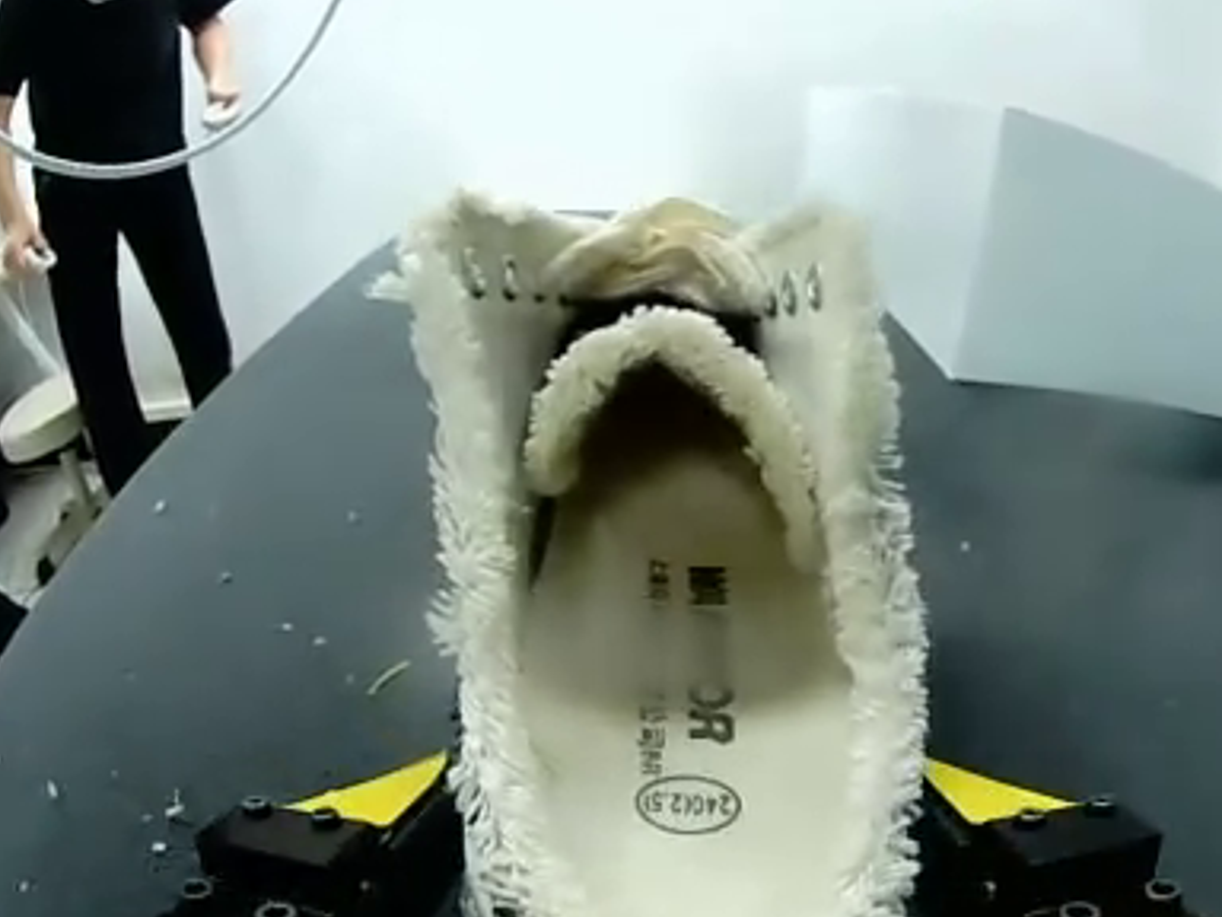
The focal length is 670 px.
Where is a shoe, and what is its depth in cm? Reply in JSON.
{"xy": [676, 619], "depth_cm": 13.4}
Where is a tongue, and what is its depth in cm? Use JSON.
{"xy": [676, 342], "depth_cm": 11.7}
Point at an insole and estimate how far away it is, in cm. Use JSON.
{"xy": [685, 686], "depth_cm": 12.3}
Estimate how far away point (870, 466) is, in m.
0.10
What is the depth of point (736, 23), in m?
1.10
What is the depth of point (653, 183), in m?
1.32
